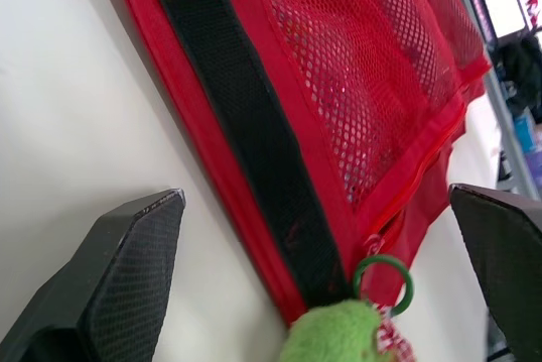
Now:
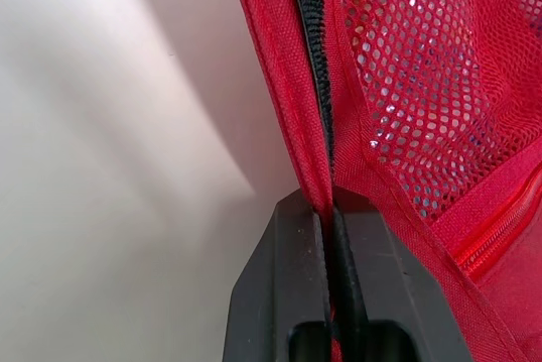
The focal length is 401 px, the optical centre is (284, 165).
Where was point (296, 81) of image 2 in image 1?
moved
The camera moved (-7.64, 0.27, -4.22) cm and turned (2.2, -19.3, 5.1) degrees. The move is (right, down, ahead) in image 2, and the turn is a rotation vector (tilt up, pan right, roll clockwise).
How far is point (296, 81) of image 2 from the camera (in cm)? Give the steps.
Match in image 1: it moved, so can't triangulate
Estimated depth ≈ 7.6 cm
